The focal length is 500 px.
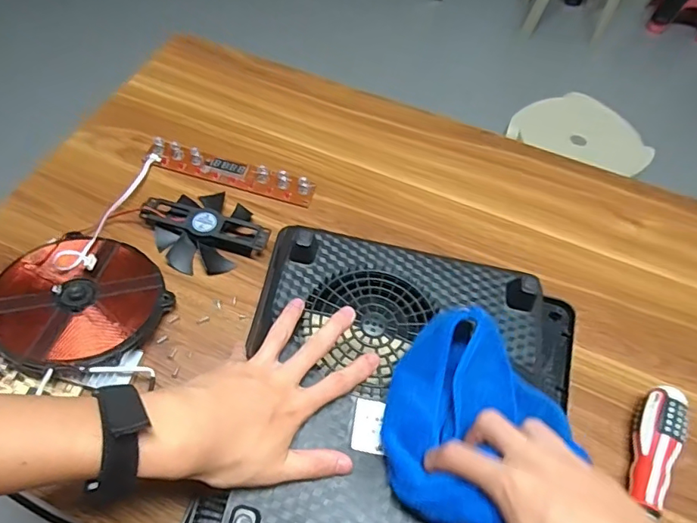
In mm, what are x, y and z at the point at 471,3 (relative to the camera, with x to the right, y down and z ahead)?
(519, -1122, 2376)

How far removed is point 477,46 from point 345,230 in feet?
7.235

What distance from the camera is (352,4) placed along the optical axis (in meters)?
2.477

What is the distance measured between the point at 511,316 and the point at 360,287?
140mm

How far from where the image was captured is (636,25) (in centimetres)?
242.0

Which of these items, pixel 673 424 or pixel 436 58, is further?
pixel 436 58

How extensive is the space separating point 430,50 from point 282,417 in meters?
2.424

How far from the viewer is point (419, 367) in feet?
1.287

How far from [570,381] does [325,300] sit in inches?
9.52

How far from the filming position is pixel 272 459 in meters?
0.336

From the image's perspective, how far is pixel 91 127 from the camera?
1.946 ft

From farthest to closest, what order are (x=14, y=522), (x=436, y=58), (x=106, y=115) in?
1. (x=436, y=58)
2. (x=106, y=115)
3. (x=14, y=522)

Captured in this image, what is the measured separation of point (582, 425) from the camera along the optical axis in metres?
0.474

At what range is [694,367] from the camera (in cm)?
52.4

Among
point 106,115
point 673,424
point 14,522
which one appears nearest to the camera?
point 14,522

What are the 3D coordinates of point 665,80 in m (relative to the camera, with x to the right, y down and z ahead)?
(1.322, -0.755, 2.384)

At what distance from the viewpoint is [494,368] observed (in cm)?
38.4

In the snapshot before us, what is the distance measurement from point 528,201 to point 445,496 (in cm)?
39.6

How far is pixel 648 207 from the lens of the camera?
2.068 ft

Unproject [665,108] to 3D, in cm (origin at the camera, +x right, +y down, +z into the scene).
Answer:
(129.2, -62.2, 232.1)

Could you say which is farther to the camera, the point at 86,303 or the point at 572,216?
the point at 572,216

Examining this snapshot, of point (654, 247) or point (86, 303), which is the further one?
point (654, 247)
